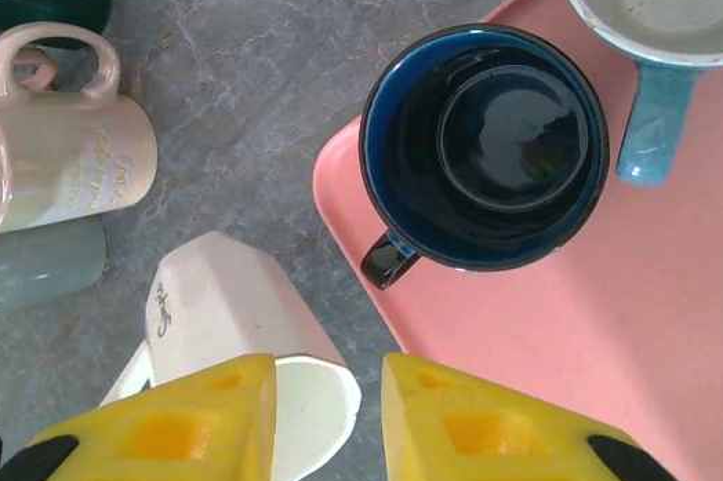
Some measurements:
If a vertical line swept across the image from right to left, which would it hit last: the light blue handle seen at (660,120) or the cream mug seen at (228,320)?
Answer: The cream mug.
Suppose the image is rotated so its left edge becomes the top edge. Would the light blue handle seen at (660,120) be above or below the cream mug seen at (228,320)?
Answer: Below.
